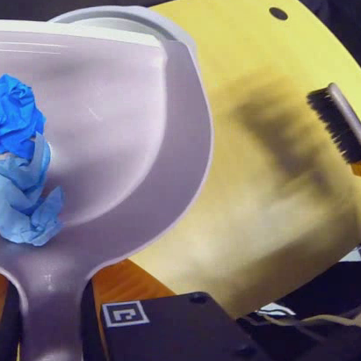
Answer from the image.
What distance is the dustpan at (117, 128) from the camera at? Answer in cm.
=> 15.6 centimetres
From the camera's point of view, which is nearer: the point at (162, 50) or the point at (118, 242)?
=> the point at (118, 242)
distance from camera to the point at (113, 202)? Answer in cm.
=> 15.6 centimetres
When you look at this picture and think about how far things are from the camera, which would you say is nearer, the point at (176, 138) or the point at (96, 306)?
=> the point at (96, 306)
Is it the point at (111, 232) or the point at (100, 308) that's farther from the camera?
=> the point at (111, 232)
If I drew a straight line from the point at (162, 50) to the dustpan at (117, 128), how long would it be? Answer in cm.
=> 6.8 centimetres
